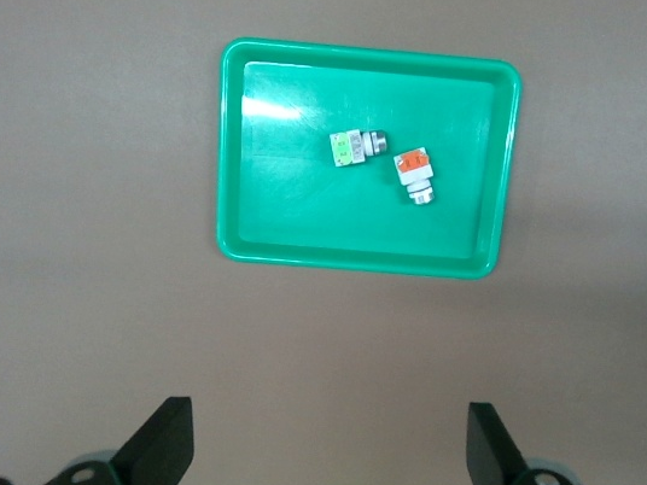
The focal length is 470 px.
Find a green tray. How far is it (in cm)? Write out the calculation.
Pixel: (285, 199)
Edges: (219, 147), (509, 172)
Span in pixels = sqrt((509 - 219)^2 + (172 - 147)^2) = 291 px
Real span: about 33.7 cm
Distance from the camera = focal length * real span / span in pixels = 470 * 33.7 / 291 = 54.4 cm
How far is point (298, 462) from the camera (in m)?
0.65
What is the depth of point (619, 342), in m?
0.62
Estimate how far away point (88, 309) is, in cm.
59.3
